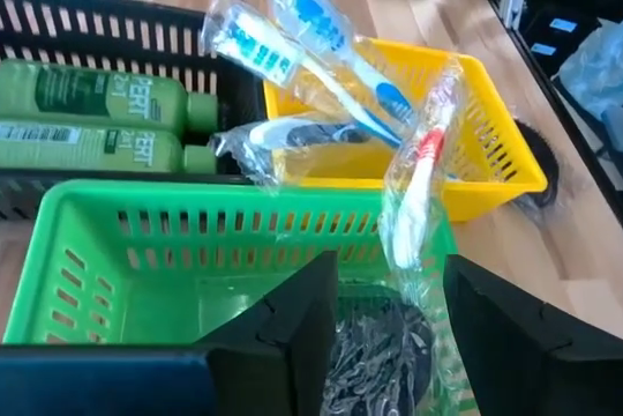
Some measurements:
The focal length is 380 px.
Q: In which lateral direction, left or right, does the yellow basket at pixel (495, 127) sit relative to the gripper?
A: right
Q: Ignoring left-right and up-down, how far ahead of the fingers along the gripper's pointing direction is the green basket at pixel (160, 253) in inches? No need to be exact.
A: ~2 in
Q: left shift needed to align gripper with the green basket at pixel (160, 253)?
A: yes
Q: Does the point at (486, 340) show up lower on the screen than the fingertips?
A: yes
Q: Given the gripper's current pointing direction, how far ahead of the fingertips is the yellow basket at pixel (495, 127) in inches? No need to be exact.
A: ~6 in
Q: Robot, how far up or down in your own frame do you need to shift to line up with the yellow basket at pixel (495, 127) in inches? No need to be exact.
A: up by 1 in
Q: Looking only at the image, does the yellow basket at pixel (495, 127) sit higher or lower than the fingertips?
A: higher
